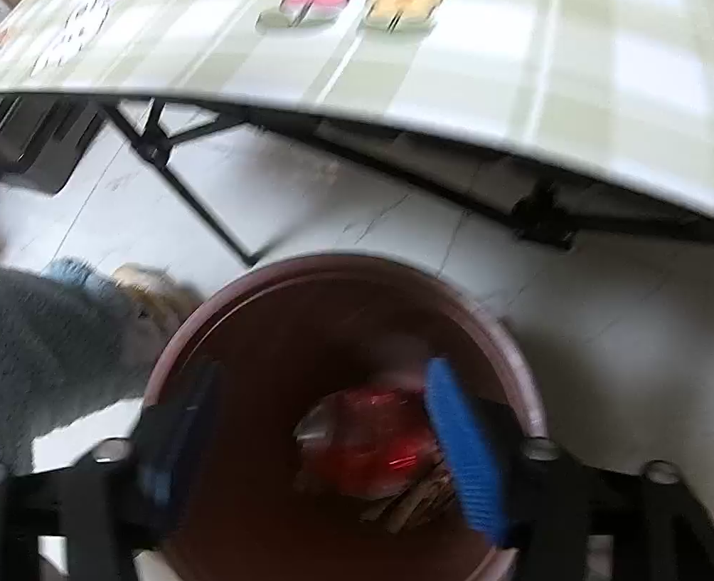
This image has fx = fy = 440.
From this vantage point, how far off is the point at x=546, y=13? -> Its depth is about 4.9 inches.
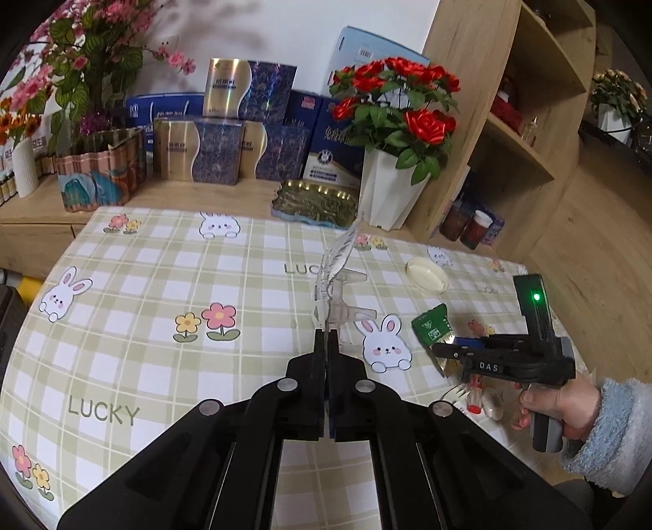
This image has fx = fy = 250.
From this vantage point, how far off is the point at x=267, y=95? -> Its depth is about 19.0 inches.
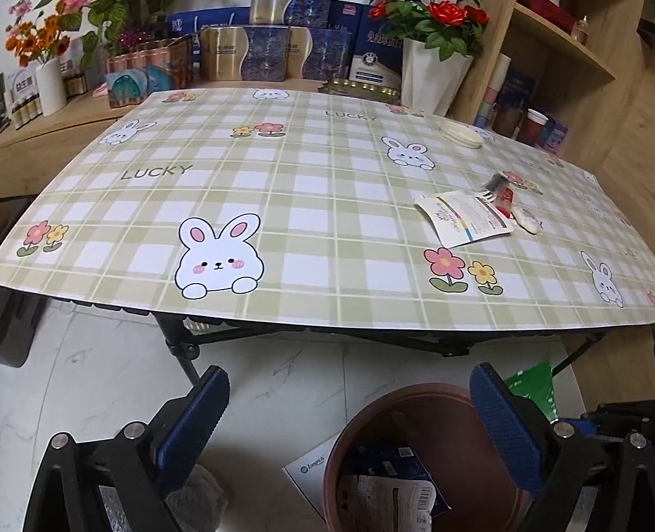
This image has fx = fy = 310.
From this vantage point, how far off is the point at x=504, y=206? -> Its depth is about 13.7 inches.
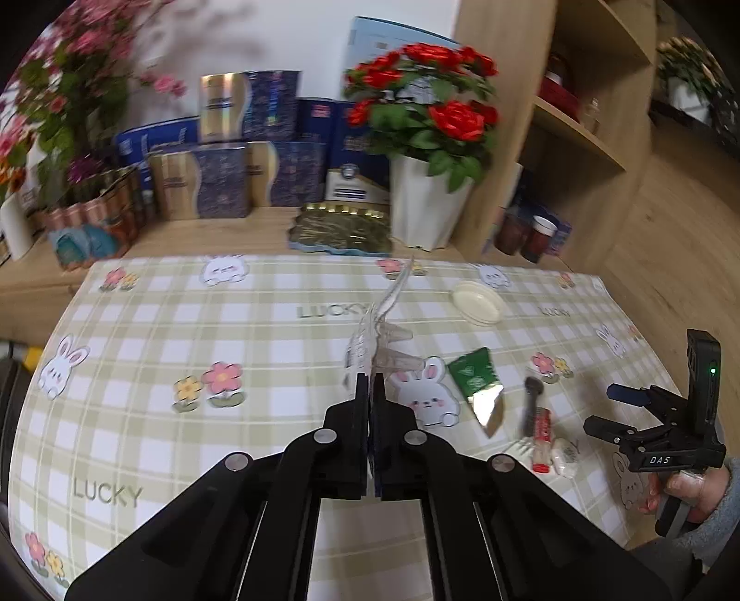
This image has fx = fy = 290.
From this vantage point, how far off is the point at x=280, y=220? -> Its depth is about 22.8 inches.
